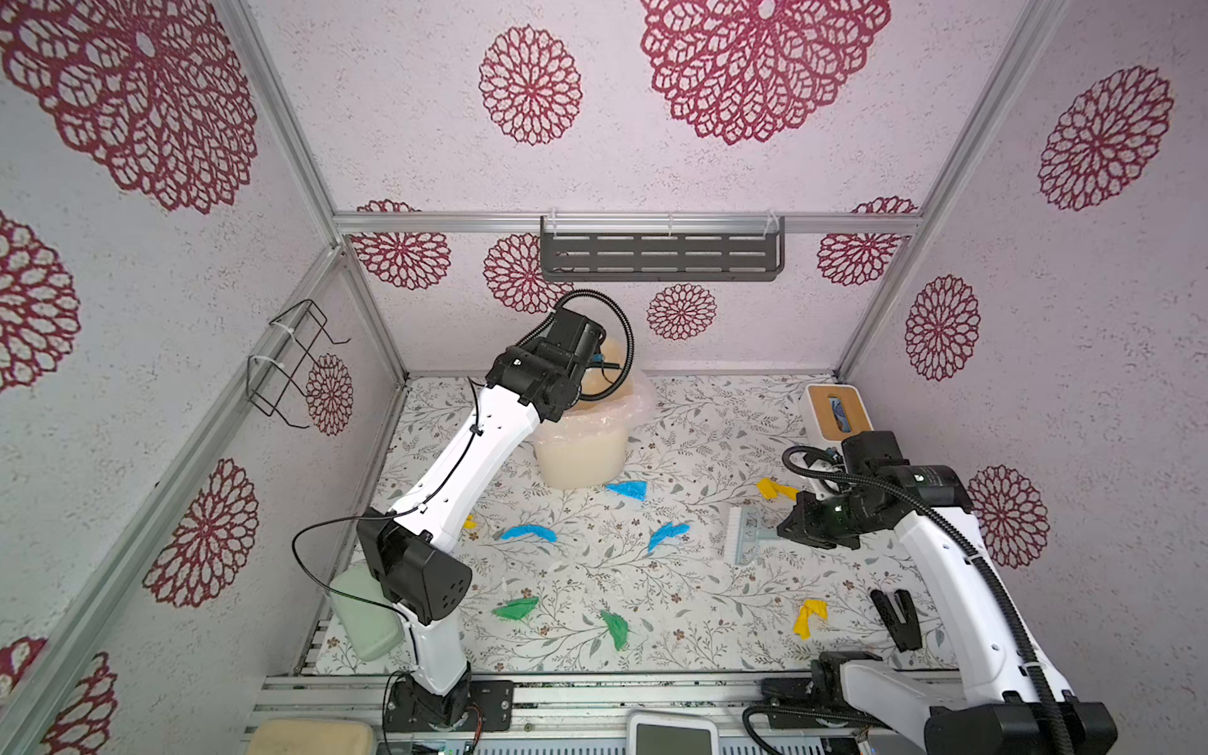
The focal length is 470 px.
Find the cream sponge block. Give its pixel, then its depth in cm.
(353, 736), 69.6 cm
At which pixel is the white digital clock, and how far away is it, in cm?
(650, 732), 69.7 cm
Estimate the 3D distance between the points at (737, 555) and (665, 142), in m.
0.752
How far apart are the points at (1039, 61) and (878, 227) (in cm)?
30.3
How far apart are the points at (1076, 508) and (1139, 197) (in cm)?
41.7
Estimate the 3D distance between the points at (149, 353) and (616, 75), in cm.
78.3
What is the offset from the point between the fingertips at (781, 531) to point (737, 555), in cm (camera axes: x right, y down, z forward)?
-4.9, 6.1, 7.6
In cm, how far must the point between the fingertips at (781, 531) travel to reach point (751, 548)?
19.5
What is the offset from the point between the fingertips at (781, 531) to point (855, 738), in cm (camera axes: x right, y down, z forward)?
10.5, 31.5, -3.0
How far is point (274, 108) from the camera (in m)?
0.763
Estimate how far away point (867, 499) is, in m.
0.555
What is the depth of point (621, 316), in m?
0.608
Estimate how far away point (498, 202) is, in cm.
92.5
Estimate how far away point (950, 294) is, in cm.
91.0
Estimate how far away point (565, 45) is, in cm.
73.7
